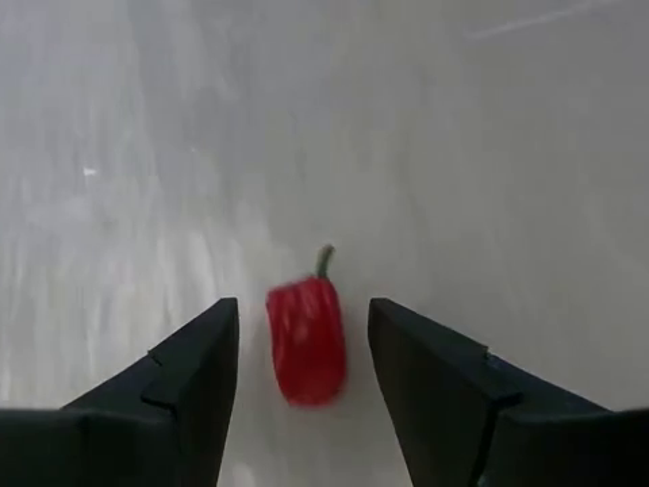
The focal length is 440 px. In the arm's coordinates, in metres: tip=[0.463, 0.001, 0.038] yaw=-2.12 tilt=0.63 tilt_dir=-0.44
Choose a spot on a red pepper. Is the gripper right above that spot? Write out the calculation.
Red pepper: at (308, 349)
Going straight down, the gripper lands at: (309, 327)
Gap right in the picture ~ 0.000 m
Gap up in the picture ~ -0.006 m
Picture right, in the arm's axes = (cos(yaw), sin(yaw)) = (cos(-2.12), sin(-2.12)) = (-0.522, -0.853)
Picture up, in the arm's axes = (-sin(yaw), cos(yaw)) = (0.853, -0.522)
Move = gap right * picture right + gap up * picture up = 0.000 * (-0.522, -0.853) + (-0.006) * (0.853, -0.522) = (-0.005, 0.003) m
Goal = tip + move = (0.463, 0.001) + (-0.005, 0.003) = (0.458, 0.004) m
Length of the move = sqrt((-0.005)**2 + 0.003**2) = 0.006 m
Lined up (within 0.02 m)? 0.006 < 0.02, so yes
